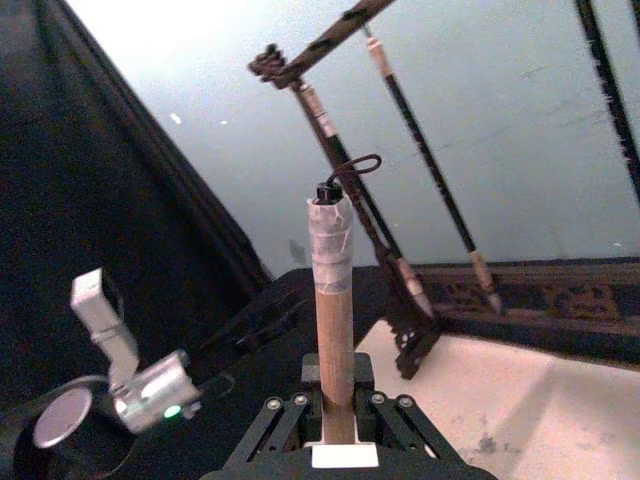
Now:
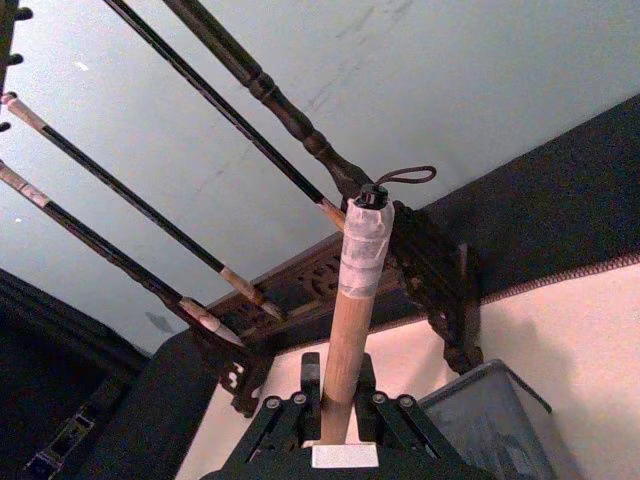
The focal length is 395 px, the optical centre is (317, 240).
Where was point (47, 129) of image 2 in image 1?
[391, 77]
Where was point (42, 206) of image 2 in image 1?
[327, 136]
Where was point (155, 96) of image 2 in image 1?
[427, 58]
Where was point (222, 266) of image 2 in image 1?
[474, 248]
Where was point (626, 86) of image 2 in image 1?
out of view
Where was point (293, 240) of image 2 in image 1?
[484, 233]
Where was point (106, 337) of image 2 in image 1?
[243, 247]
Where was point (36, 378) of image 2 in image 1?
[184, 259]
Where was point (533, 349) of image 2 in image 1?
out of view
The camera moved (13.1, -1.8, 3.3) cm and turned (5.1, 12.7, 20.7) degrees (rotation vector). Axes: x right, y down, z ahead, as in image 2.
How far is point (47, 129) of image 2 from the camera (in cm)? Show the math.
Match in image 1: (391, 77)
Lens distortion: small
Corrected for the turn = (391, 77) rotated by (-5.1, -12.7, -20.7) degrees = (250, 117)
Parallax in x = 250 - 47 = 203 px
Pixels from centre = 250 - 317 = -67 px
Depth = (focal length * move right - pixels from centre * move ahead) / parallax = (395 * 13.1 - (-67) * 3.3) / 203 = (5174.5 - (-221.1)) / 203 = 5395.6 / 203 = 26.6 cm
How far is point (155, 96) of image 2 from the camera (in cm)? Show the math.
Match in image 1: (427, 58)
Lens distortion: small
Corrected for the turn = (427, 58) rotated by (-5.1, -12.7, -20.7) degrees = (276, 91)
Parallax in x = 276 - 155 = 121 px
Pixels from centre = 276 - 317 = -41 px
Depth = (focal length * move right - pixels from centre * move ahead) / parallax = (395 * 13.1 - (-41) * 3.3) / 121 = (5174.5 - (-135.3)) / 121 = 5309.8 / 121 = 43.9 cm
